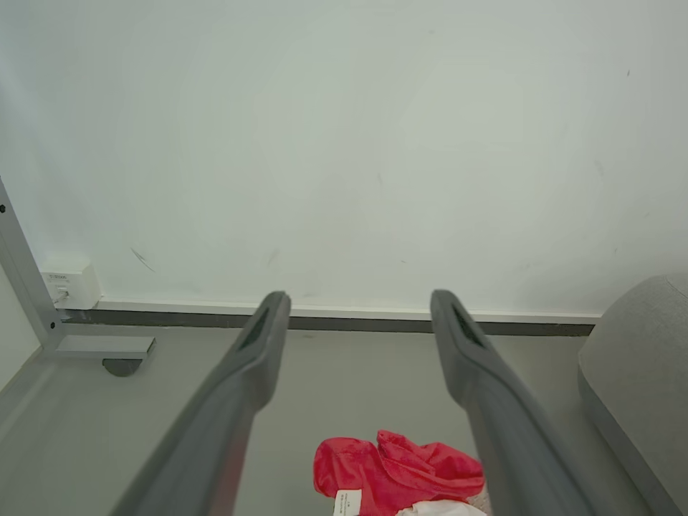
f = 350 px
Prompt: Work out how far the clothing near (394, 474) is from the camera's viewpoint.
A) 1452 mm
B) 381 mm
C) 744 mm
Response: B

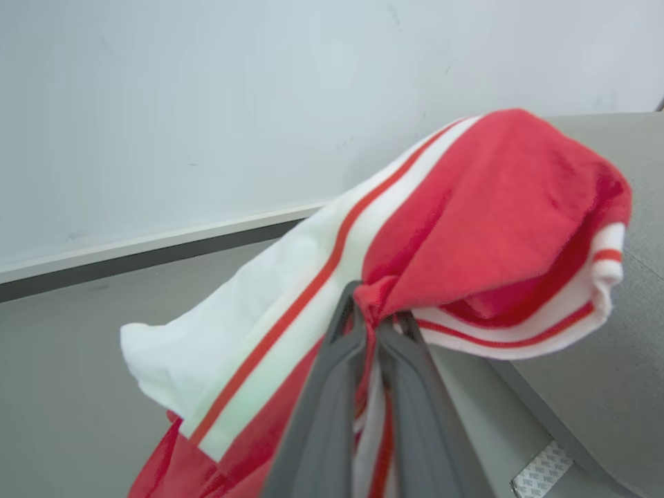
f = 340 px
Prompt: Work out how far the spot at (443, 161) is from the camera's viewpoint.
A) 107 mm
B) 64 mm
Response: A

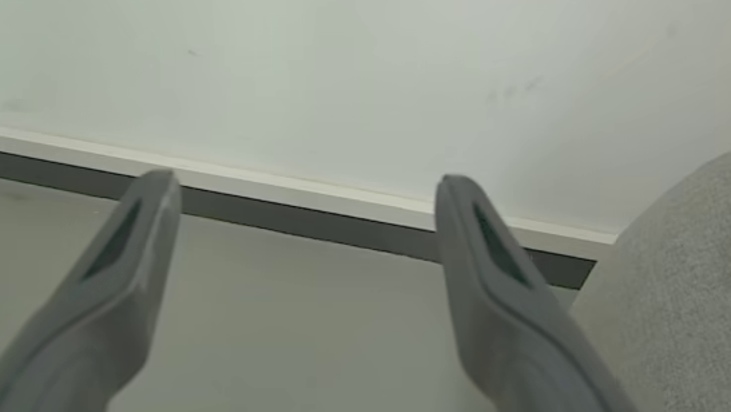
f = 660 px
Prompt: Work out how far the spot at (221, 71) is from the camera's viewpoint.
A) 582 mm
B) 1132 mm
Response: A

